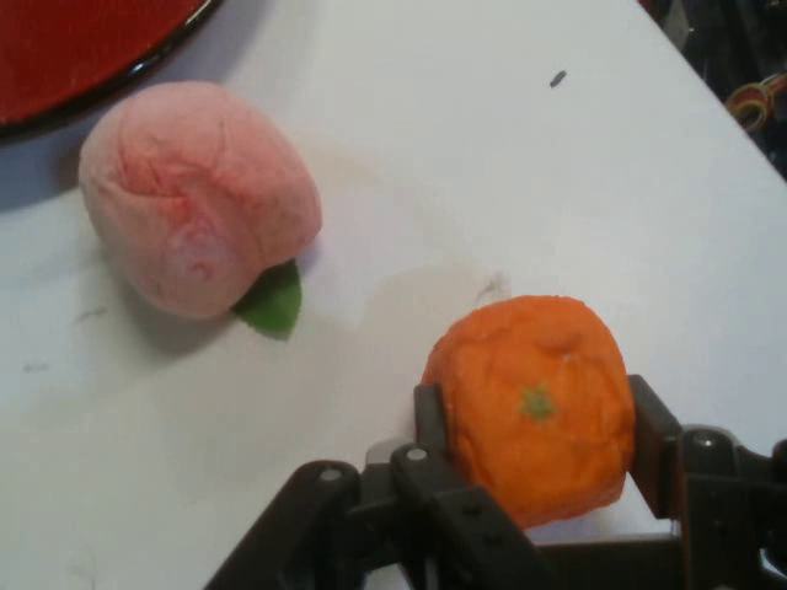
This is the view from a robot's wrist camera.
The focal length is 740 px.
Query: Of the pink peach and the empty red plate, which has the smaller depth?
Result: pink peach
Query: I'd like to know the distance between the orange toy fruit at (x=534, y=405) and the pink peach at (x=192, y=194). In cm, please.
Result: 11.2
Query: 10 cm of clearance, enough for the pink peach? (Y/N)
Result: Y
